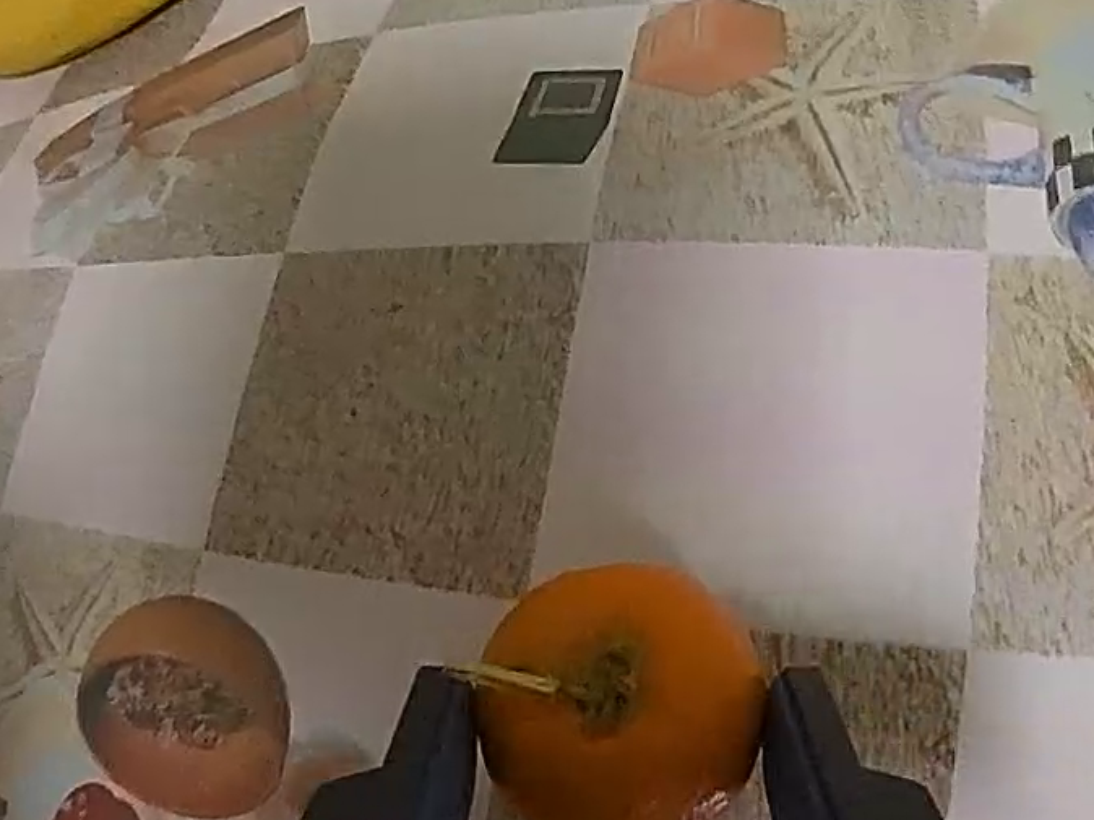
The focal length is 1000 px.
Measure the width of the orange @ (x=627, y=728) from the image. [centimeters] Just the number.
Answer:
3.5
